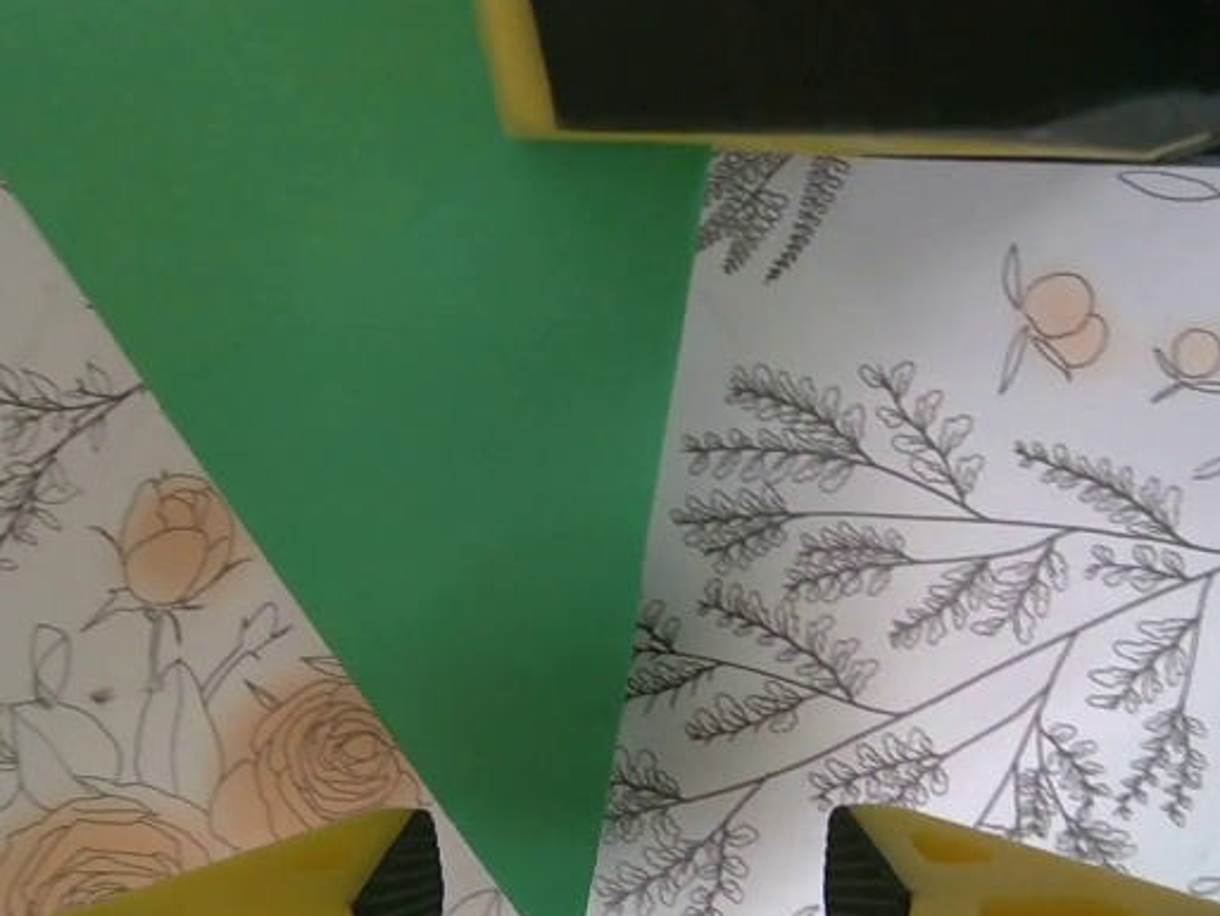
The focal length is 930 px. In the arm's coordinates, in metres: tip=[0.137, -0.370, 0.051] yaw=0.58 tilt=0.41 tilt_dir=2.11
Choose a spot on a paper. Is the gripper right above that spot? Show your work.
Paper: pixel (395, 362)
Spot straight below the gripper: (629, 744)
Gap right in the image ≈ -0.029 m
Gap up in the image ≈ 0.052 m
Image right, in the arm's axes = (cos(yaw), sin(yaw)) = (cos(0.58), sin(0.58)) = (0.836, 0.548)
Image up, in the arm's axes = (-sin(yaw), cos(yaw)) = (-0.548, 0.836)
Move = gap right × image right + gap up × image up = -0.029 × (0.836, 0.548) + 0.052 × (-0.548, 0.836) = (-0.053, 0.028) m
New position = tip + move = (0.137, -0.370) + (-0.053, 0.028) = (0.084, -0.342) m
Length of the move = √((-0.053)² + 0.028²) = 0.060 m
Lined up (within 0.02 m)? 0.060 ≥ 0.02, so no
